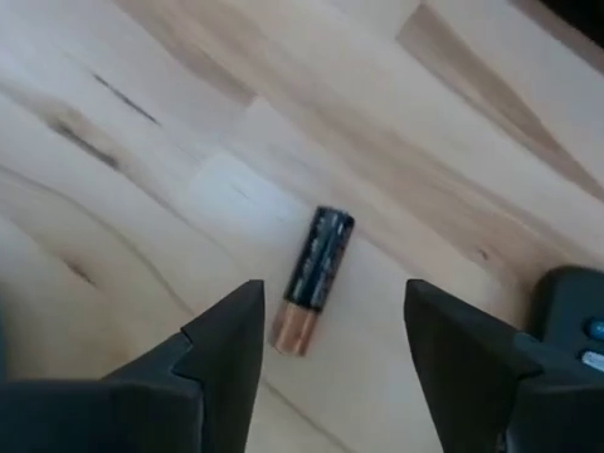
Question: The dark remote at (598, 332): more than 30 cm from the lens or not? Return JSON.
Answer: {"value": false}

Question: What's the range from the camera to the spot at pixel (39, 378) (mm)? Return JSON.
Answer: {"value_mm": 131}

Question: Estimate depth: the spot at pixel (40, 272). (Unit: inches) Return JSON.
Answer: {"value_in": 5.3}

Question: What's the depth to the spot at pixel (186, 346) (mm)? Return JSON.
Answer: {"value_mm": 68}

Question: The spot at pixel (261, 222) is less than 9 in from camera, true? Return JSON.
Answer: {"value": true}

